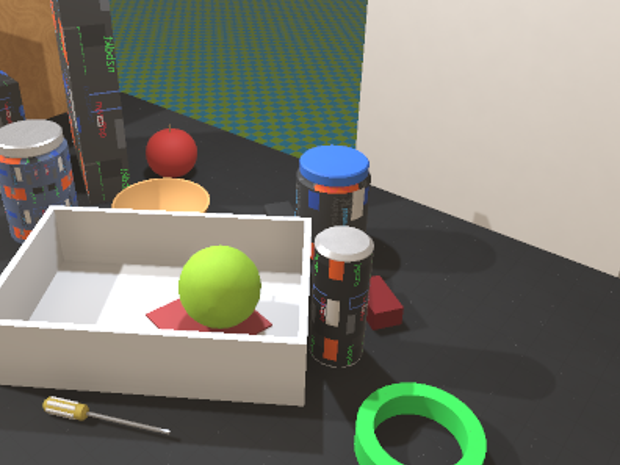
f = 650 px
I need to know: is the screwdriver at pixel [83, 412] nearer the camera than the surface at [136, 306] is? True or false?
True

Along the viewing direction, how far away is the surface at [44, 260]? [cm] Tell me briefly.
The surface at [44, 260] sits 69.7 cm from the camera.

Taking the surface at [230, 407] as the closer one, how much farther is the surface at [446, 188]? [cm] Answer in a sentence.
The depth gap between the surface at [230, 407] and the farther surface at [446, 188] is 133.9 cm.

